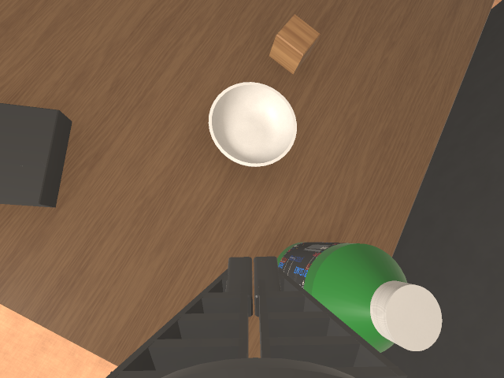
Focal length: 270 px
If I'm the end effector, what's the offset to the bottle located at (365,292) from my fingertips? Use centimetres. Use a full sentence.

The displacement from the fingertips to the bottle located at (365,292) in the end-effector frame is 6.2cm to the right, 4.2cm down and 2.1cm forward.

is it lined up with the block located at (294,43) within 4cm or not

No.

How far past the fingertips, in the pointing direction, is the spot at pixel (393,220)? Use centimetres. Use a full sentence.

Looking down the gripper's axis, the fingertips are behind the spot at pixel (393,220) by 16.3cm.

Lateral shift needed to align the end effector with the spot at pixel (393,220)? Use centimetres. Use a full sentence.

The lateral move that lines the hand up with the spot at pixel (393,220) is 15.6cm to the right.

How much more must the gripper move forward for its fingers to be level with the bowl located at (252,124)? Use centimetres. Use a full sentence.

Looking down the gripper's axis, the fingertips are behind the bowl located at (252,124) by 20.6cm.

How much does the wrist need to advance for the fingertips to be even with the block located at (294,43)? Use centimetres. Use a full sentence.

For the fingertips to be even with the block located at (294,43), the arm must advance 23.6cm.

